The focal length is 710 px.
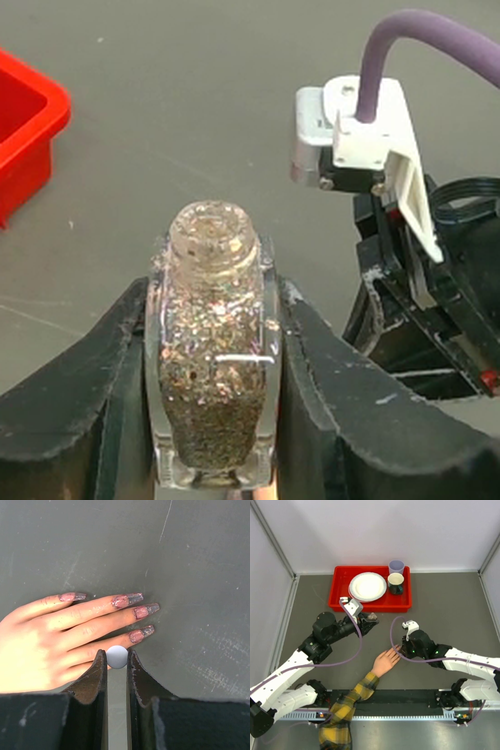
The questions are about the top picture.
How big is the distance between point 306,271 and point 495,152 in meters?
0.200

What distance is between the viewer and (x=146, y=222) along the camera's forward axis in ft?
1.615

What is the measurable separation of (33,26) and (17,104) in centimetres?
15.9

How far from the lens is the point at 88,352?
104mm

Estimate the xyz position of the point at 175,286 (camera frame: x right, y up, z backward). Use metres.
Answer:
(-0.011, -0.005, -0.107)

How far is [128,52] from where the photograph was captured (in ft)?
1.910

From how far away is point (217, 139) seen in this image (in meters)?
0.542

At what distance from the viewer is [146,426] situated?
10.8cm

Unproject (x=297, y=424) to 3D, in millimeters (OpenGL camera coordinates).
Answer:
(6, -22, -91)

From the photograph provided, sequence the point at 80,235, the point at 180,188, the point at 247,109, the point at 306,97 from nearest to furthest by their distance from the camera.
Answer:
the point at 306,97
the point at 80,235
the point at 180,188
the point at 247,109

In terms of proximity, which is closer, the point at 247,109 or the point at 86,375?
the point at 86,375

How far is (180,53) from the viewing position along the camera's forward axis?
0.588m

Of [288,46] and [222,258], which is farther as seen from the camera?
[288,46]

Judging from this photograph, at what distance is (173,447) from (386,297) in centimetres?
20.5

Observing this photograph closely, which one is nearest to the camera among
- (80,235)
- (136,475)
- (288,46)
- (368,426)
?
(368,426)

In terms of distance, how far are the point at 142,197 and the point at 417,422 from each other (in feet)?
1.436

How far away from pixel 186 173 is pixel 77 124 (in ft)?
0.310

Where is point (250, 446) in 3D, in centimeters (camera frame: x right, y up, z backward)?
(0.0, -3.1, -11.4)

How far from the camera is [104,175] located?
0.510 meters

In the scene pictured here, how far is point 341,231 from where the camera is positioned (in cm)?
51.0

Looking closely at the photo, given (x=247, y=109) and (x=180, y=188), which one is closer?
(x=180, y=188)

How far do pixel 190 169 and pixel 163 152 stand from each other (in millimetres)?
26

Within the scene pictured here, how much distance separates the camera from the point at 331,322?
469mm
